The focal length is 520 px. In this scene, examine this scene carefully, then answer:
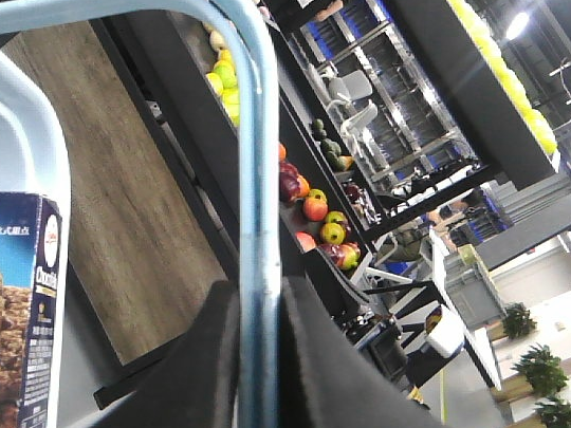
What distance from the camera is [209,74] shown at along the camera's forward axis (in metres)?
1.37

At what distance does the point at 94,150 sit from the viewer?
1.35 metres

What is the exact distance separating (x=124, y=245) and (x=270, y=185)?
132.8 centimetres

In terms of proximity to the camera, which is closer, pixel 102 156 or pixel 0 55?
pixel 0 55

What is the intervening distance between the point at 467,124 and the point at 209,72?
0.75 metres

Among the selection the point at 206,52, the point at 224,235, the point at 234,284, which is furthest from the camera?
the point at 206,52

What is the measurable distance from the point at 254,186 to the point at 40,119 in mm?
192

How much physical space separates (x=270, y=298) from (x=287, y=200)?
4.401 feet

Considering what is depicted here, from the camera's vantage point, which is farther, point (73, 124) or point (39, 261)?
point (73, 124)

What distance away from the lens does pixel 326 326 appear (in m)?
0.10

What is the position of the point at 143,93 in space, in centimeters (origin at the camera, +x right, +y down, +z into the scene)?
(-35.9, -30.5, 129.2)

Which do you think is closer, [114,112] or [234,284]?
[234,284]

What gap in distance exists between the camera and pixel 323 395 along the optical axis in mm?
77

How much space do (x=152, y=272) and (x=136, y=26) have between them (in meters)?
0.62

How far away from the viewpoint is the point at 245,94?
4.43 inches

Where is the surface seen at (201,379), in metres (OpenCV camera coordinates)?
(-0.012, 0.024, 0.078)

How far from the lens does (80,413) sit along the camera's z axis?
1384 mm

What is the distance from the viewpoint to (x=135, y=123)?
1.31 meters

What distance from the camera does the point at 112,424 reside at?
6.7 centimetres

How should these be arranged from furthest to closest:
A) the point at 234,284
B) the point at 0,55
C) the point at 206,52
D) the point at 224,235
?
the point at 206,52, the point at 224,235, the point at 0,55, the point at 234,284

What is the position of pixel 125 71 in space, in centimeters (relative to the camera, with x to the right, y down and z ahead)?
(-40.8, -36.4, 129.9)

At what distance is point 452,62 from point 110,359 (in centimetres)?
120.5

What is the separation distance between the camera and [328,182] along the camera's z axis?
1802 millimetres
